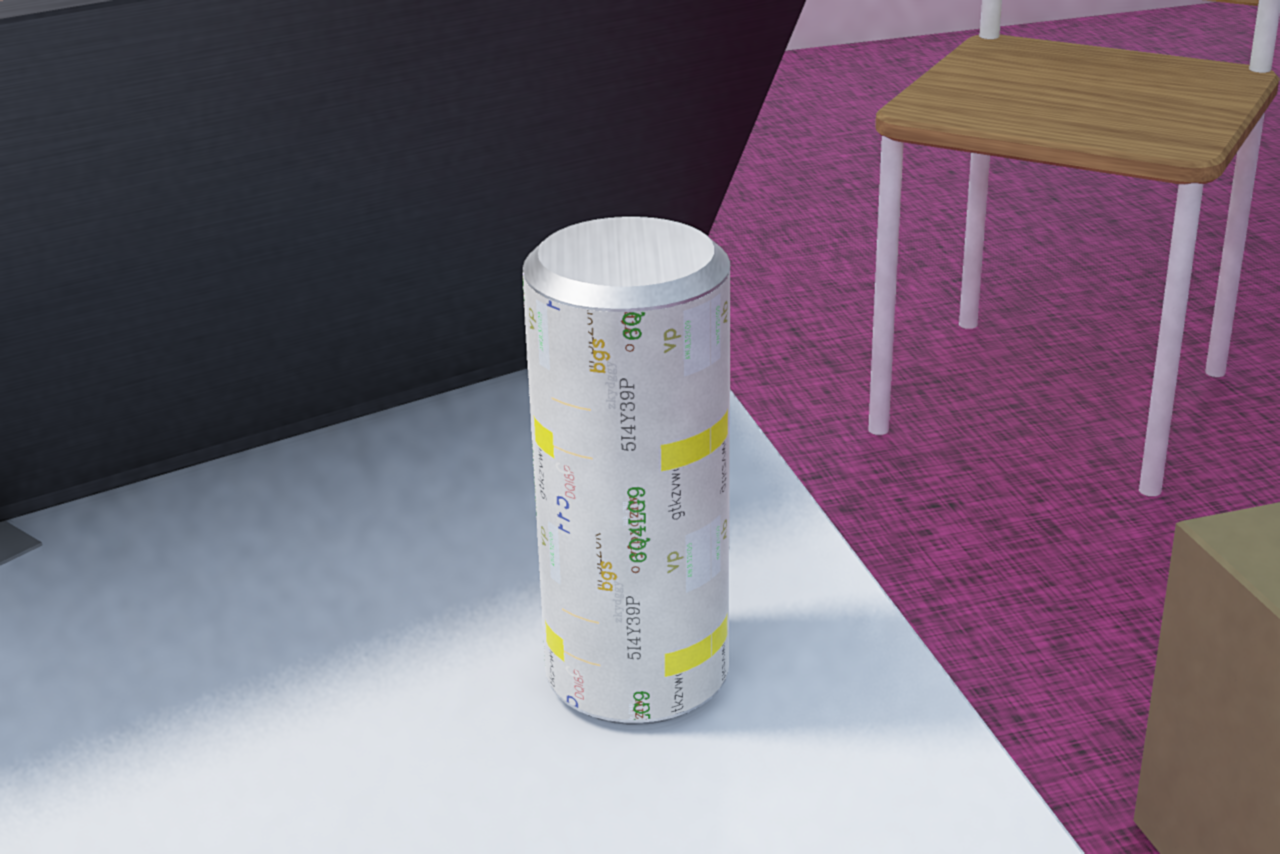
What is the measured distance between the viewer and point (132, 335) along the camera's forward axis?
22.03 inches

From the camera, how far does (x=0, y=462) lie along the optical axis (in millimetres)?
579

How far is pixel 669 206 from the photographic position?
655 millimetres

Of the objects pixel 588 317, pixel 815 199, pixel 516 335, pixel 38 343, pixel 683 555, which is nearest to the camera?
pixel 588 317

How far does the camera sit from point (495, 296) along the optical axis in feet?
2.118

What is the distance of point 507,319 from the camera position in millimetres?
663

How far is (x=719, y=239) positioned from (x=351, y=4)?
2.667m

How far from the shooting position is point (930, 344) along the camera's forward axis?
2.759m

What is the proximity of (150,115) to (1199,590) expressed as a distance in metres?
1.311

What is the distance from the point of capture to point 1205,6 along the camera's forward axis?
4345 mm

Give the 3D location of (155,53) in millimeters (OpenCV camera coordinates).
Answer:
(-126, -97, 468)

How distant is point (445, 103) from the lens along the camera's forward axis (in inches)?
21.39

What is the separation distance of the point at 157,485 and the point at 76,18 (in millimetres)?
220

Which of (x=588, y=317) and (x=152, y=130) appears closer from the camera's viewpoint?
(x=588, y=317)

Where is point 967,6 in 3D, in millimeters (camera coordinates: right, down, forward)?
(761, -977, 4187)

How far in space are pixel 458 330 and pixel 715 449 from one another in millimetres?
205

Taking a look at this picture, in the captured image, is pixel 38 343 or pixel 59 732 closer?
pixel 59 732
